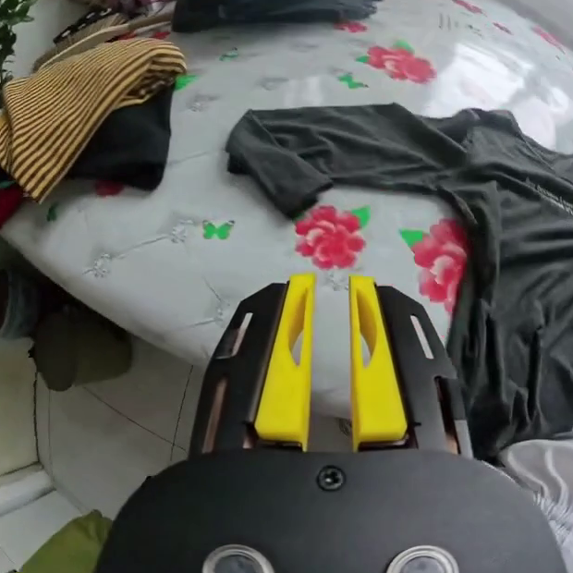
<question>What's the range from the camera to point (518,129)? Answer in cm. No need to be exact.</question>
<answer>about 29cm</answer>
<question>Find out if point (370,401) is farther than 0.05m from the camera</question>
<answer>yes</answer>
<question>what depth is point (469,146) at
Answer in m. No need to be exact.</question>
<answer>about 0.28m</answer>
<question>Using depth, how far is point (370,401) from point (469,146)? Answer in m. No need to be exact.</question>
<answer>about 0.39m</answer>
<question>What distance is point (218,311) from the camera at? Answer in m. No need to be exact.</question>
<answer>about 0.27m</answer>
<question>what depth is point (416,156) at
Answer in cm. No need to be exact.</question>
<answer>about 28cm</answer>
